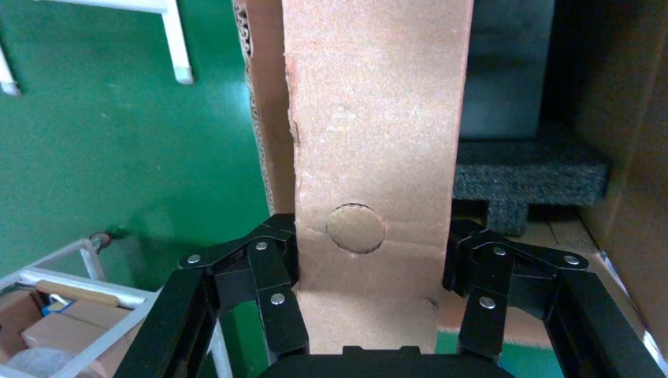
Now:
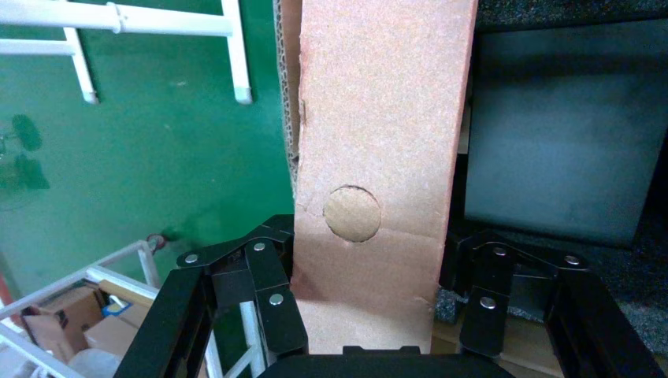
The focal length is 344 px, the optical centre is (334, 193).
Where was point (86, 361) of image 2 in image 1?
[26, 360]
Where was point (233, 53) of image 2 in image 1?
[170, 32]
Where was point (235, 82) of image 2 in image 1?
[174, 62]
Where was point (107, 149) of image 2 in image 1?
[35, 145]
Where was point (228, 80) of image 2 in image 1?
[167, 60]
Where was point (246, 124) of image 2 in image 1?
[189, 105]
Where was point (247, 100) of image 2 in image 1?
[188, 80]
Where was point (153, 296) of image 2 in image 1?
[100, 289]
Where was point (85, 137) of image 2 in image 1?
[6, 134]
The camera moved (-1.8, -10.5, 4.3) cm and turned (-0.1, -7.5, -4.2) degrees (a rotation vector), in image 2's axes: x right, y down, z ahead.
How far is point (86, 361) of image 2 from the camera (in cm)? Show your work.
In image 1: (26, 360)
Lens distortion: small
Without the rotation = (26, 360) rotated by (0.1, 7.5, 4.2) degrees = (89, 324)
Parallax in y = 324 - 361 = -37 px
Pixels from centre = 324 - 193 = 131 px
Depth = (focal length * move down - pixels from centre * move ahead) / parallax = (344 * (-10.5) - 131 * 4.3) / (-37) = (-3612 - 563.3) / (-37) = -4175.3 / (-37) = 112.8 cm
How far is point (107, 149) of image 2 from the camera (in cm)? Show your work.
In image 1: (35, 145)
Lens distortion: small
Without the rotation = (35, 145) rotated by (0.1, 7.5, 4.2) degrees = (110, 131)
Parallax in y = 131 - 149 = -18 px
Pixels from centre = 131 - 193 = -62 px
Depth = (focal length * move down - pixels from centre * move ahead) / parallax = (344 * (-10.5) - (-62) * 4.3) / (-18) = (-3612 - (-266.6)) / (-18) = -3345.4 / (-18) = 185.9 cm
